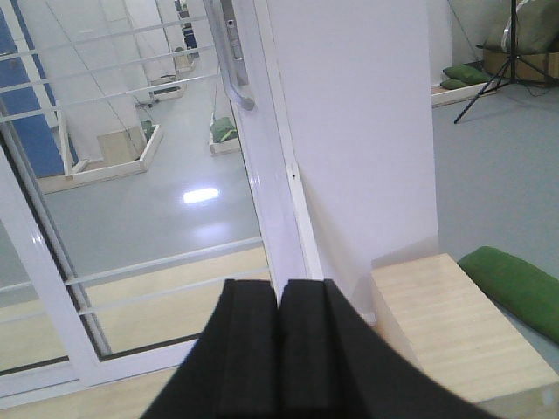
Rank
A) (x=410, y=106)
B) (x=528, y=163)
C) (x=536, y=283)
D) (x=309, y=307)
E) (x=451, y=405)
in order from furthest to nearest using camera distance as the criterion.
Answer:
(x=528, y=163) → (x=536, y=283) → (x=410, y=106) → (x=309, y=307) → (x=451, y=405)

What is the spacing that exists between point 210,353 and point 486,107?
3494mm

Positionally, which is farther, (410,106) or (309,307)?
(410,106)

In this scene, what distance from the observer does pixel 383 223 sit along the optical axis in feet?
4.13

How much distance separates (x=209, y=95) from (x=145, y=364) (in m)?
0.84

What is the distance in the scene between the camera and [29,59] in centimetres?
100.2

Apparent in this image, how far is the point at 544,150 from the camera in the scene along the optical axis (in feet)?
7.71

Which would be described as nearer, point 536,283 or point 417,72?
point 417,72

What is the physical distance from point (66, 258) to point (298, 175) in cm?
67.2

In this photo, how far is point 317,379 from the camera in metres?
0.08

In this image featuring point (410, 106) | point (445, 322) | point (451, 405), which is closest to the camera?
point (451, 405)

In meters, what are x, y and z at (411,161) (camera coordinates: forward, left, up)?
(1.208, -0.364, 0.089)

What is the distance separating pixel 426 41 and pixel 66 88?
0.88m

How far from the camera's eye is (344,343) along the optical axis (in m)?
0.09

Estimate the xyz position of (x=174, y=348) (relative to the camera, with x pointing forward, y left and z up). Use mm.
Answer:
(1335, 322, -472)

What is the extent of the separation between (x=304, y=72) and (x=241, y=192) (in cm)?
35.6

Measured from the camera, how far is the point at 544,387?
85.1cm

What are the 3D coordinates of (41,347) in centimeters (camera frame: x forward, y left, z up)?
(133.6, 72.4, -46.9)

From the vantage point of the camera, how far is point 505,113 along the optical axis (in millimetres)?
2996

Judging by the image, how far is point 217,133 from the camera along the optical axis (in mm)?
1121

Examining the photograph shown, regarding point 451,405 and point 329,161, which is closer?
point 451,405

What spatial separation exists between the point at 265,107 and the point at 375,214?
0.44 meters

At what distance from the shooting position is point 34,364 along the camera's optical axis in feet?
4.45
